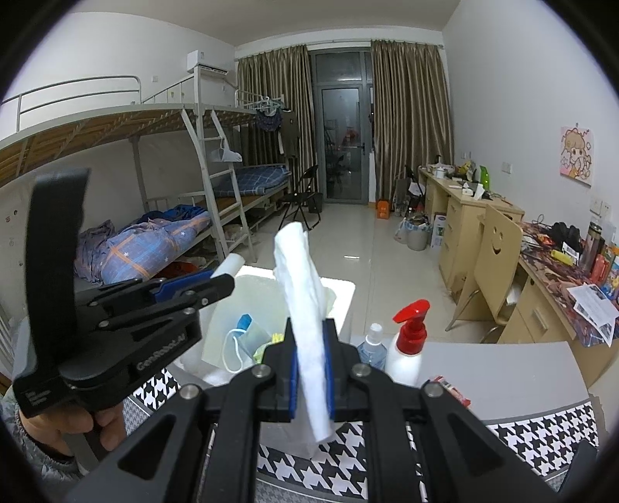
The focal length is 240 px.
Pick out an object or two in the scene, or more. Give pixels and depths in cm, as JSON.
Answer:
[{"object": "face mask", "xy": [236, 348], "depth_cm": 28.3}, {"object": "folded white tissue", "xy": [306, 313], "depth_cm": 10.8}]

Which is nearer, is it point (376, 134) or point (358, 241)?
point (358, 241)

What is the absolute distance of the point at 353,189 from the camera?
12.105 feet

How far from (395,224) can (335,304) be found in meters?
2.943

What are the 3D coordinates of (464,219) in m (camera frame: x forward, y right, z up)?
(1.346, 1.054, 0.296)

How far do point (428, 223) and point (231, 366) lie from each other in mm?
2334

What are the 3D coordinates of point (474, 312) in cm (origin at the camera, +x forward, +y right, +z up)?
(126.3, 107.9, -32.3)

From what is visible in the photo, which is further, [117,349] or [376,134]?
[376,134]

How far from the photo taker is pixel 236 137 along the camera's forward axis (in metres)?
3.424

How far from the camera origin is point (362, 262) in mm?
2152

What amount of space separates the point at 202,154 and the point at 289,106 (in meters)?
2.337

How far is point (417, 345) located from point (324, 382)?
0.455ft

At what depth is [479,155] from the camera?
1.896 metres

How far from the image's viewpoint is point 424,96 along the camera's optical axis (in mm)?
2479

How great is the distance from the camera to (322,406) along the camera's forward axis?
8.6 centimetres

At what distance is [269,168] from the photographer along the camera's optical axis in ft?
10.983

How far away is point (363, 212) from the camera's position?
134.65 inches

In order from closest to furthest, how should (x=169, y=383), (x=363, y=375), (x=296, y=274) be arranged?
(x=363, y=375), (x=296, y=274), (x=169, y=383)
